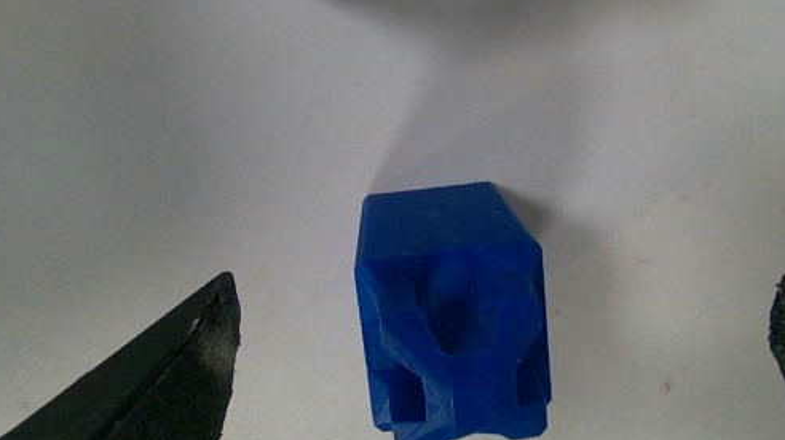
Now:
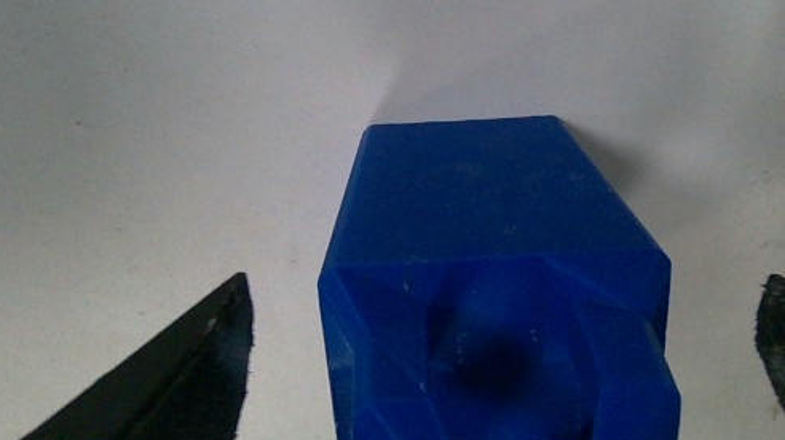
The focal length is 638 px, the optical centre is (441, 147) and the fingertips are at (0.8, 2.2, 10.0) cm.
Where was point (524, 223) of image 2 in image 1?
[463, 234]
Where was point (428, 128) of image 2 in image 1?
[405, 195]
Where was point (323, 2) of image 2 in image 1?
[334, 120]
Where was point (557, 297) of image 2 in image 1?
[481, 272]
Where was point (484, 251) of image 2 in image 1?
[441, 249]
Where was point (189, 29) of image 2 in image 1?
[248, 140]
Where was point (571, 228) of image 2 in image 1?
[489, 238]
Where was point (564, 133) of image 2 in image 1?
[493, 190]
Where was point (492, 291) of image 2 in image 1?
[448, 271]
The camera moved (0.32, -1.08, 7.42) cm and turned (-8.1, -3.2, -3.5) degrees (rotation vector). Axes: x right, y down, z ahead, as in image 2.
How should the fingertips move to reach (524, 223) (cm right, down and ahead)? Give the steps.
Match in image 1: (463, 234)
Lens distortion: small
With the camera's turn undone = (463, 234) rotated by (8.1, 3.2, 3.5) degrees = (496, 146)
Disparity in y = 146 - 223 = -77 px
Pixels from centre = 146 - 147 = -1 px
Depth = (focal length · move down - pixels from centre · move ahead) / disparity = (638 · (-1.08) - (-1) · 7.42) / (-77) = (-689.04 - (-7.42)) / (-77) = -681.62 / (-77) = 8.9 cm
Right of the camera = (x - centre x) · depth / focal length = (524 - 441) · 8.9 / 638 = 1.2 cm
Down from the camera = (y - centre y) · depth / focal length = (223 - 147) · 8.9 / 638 = 1.1 cm
Offset = (right, down, depth) - fingertips = (1.2, 1.1, 8.9) - (0.8, 2.2, 10.0) = (0.4, -1.1, -1.1) cm
Would the fingertips close on that exact spot? maybe
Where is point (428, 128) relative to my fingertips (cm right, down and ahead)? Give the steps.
Match in image 1: (405, 195)
Lens distortion: small
With the camera's turn undone = (405, 195) rotated by (8.1, 3.2, 3.5) degrees = (441, 103)
Disparity in y = 103 - 128 = -25 px
Pixels from centre = 103 - 147 = -44 px
Depth = (focal length · move down - pixels from centre · move ahead) / disparity = (638 · (-1.08) - (-44) · 7.42) / (-25) = (-689.04 - (-326.48)) / (-25) = -362.56 / (-25) = 14.5 cm
Right of the camera = (x - centre x) · depth / focal length = (428 - 441) · 14.5 / 638 = -0.3 cm
Down from the camera = (y - centre y) · depth / focal length = (128 - 147) · 14.5 / 638 = -0.4 cm
Offset = (right, down, depth) - fingertips = (-0.3, -0.4, 14.5) - (0.8, 2.2, 10.0) = (-1.1, -2.6, 4.5) cm
Would the fingertips close on that exact spot? no
